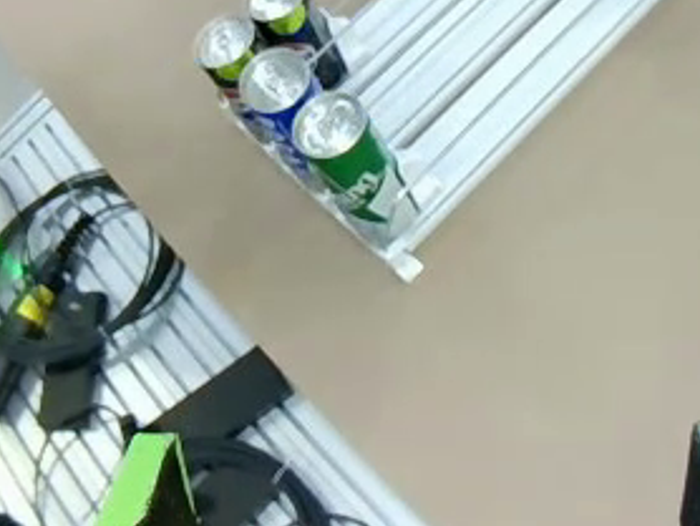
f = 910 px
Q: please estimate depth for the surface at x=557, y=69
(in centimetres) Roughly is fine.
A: It's about 72 cm away.
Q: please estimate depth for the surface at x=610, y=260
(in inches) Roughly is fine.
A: The surface at x=610, y=260 sits about 25 in away.
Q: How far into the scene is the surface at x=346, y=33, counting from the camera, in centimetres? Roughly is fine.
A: 80 cm.
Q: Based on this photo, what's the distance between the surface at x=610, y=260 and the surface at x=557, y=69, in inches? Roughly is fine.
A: Close to 7 in.
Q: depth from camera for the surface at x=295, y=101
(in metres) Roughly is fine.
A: Approximately 0.63 m.
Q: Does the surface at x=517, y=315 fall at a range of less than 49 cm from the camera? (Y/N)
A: N.
